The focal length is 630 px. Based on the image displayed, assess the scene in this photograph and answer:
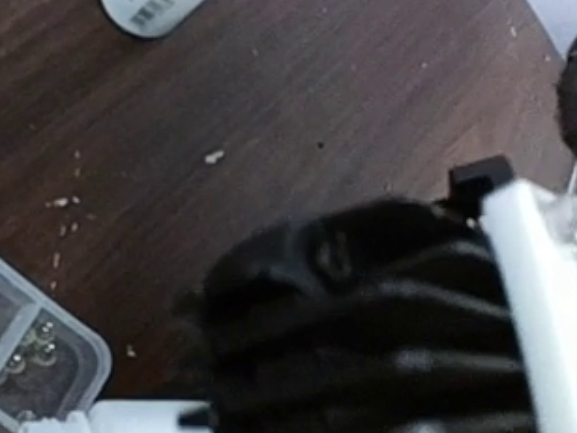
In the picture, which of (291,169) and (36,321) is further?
(291,169)

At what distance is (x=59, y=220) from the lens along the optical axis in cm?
18.0

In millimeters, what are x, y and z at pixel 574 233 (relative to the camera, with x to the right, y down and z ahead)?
(30, 2, 62)

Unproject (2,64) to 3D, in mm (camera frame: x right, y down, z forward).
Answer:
(-88, -47, 178)

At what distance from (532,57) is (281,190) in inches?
11.83

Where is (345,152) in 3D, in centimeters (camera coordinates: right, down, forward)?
(2.5, -2.7, 27.2)

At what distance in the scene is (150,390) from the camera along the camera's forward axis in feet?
0.61

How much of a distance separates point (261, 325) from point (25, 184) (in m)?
0.15

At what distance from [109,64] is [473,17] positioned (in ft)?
0.91

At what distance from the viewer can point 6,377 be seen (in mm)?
155

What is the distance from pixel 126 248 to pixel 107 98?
0.05 m

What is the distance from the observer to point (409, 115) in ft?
1.02

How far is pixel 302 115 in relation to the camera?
0.855ft

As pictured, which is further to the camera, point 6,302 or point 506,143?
point 506,143

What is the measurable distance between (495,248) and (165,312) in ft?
0.49

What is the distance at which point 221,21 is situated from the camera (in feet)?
0.81

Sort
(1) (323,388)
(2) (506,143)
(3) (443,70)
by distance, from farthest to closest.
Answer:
(2) (506,143)
(3) (443,70)
(1) (323,388)

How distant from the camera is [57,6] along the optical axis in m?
0.20

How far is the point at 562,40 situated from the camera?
535mm

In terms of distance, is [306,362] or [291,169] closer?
[306,362]

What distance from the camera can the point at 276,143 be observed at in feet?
0.81

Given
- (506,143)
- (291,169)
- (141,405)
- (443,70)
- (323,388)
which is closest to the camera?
(323,388)

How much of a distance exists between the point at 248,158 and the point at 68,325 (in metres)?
0.10
